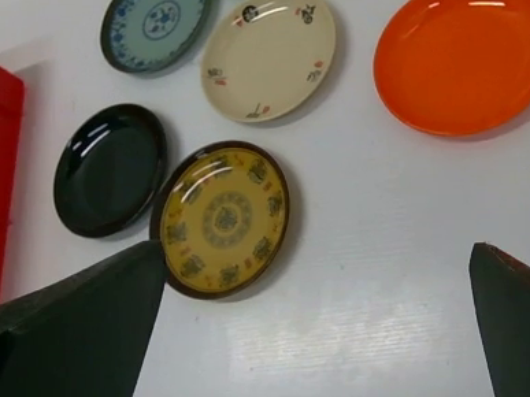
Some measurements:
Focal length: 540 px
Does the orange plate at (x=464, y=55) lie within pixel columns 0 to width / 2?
no
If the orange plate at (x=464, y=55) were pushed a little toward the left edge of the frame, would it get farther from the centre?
no
